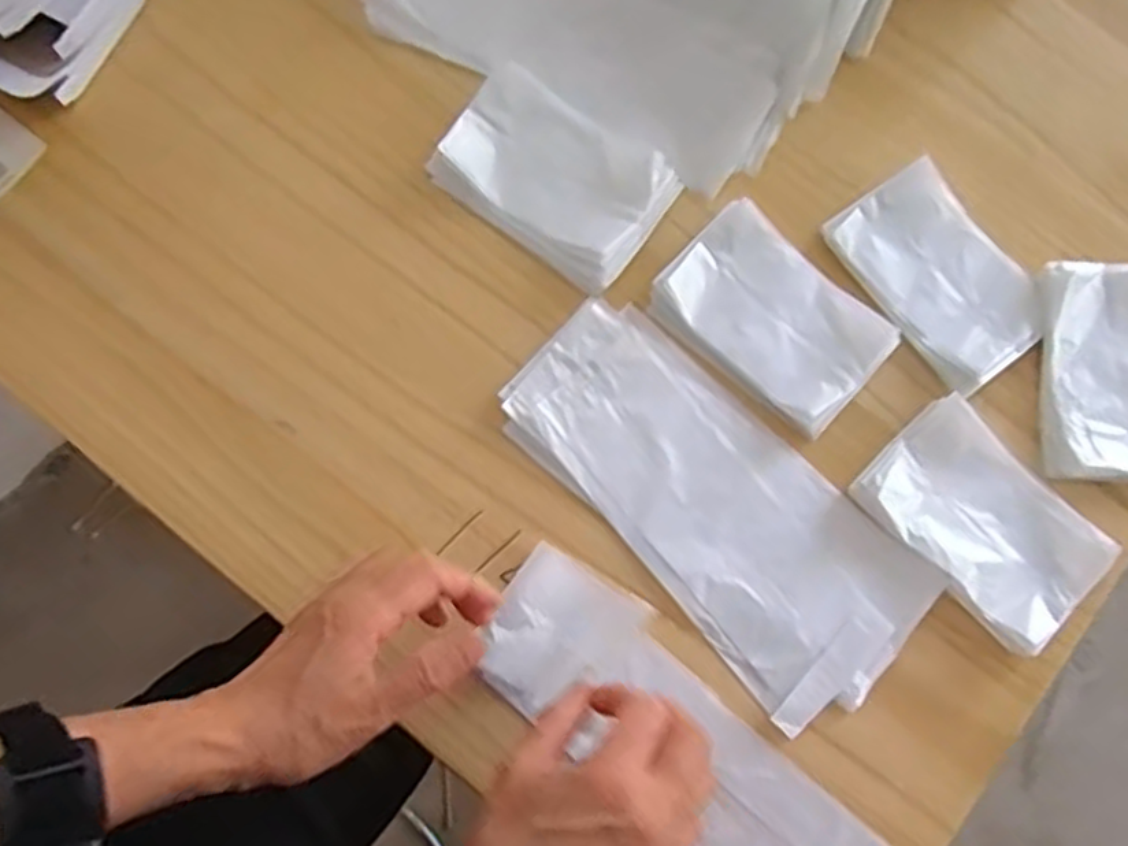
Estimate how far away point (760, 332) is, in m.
0.542
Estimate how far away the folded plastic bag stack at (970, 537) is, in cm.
52.7
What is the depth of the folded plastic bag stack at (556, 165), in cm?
56.3
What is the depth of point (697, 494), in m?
0.523
